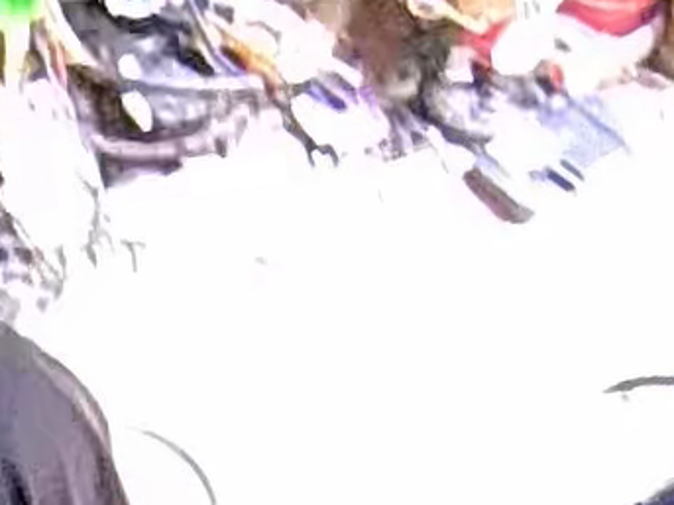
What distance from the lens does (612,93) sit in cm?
144.7

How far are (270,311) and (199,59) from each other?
0.833 ft

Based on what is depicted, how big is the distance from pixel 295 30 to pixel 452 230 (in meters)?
0.254

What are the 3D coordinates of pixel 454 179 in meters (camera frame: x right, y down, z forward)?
(0.120, -0.074, 1.309)

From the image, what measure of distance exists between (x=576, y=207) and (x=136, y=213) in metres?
0.429

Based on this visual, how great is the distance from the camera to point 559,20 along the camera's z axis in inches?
52.82

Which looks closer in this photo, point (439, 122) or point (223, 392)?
point (223, 392)

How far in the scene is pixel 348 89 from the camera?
4.279 feet

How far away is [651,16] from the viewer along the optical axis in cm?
141.0

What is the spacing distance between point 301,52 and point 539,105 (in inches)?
10.42

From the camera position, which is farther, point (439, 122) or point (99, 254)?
point (439, 122)

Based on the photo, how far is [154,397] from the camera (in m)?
1.178

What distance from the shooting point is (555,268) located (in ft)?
4.149

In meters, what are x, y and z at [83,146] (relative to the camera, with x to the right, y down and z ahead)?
(-0.238, -0.100, 1.225)

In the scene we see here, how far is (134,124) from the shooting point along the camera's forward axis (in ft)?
3.988

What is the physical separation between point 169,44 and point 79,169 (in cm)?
15.2

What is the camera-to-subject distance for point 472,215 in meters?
1.295

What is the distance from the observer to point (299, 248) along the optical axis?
49.92 inches

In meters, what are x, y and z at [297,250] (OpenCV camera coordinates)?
(-0.038, -0.002, 1.266)

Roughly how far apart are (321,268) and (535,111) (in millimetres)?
293
